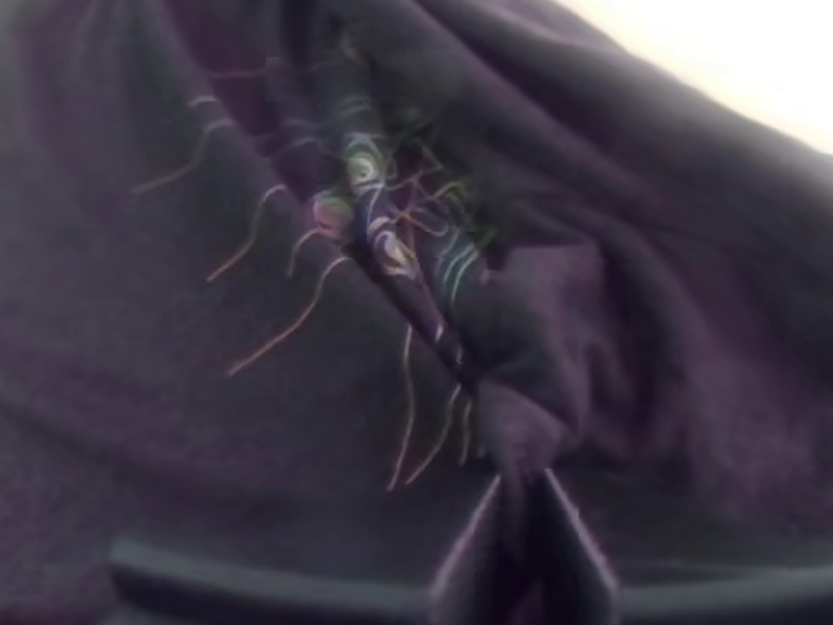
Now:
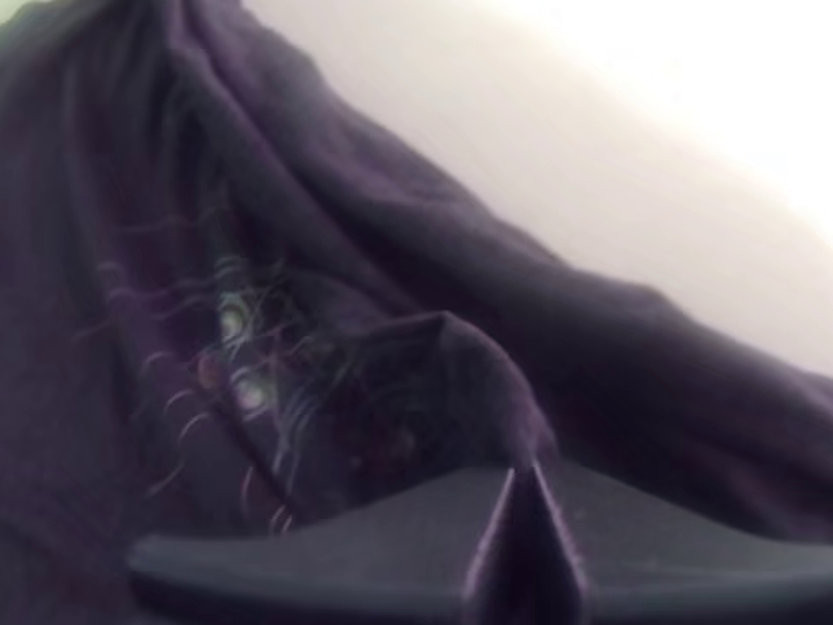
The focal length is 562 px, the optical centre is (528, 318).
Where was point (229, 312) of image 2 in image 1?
[360, 152]
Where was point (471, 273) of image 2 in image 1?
[672, 119]
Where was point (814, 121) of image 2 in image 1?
out of view
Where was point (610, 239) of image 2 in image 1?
[774, 127]
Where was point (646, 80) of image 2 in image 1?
out of view
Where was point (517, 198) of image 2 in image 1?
[678, 73]
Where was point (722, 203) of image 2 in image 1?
out of view
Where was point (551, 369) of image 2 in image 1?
[759, 234]
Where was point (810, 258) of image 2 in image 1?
out of view
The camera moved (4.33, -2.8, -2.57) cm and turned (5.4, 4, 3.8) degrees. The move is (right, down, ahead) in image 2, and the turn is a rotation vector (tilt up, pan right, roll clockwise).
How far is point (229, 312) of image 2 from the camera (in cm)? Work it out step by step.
Match in image 1: (360, 152)
Lens distortion: too large to triangulate
Estimated depth: about 17.5 cm
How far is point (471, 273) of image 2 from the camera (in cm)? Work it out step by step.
Match in image 1: (672, 119)
Lens distortion: too large to triangulate
Estimated depth: about 17.4 cm
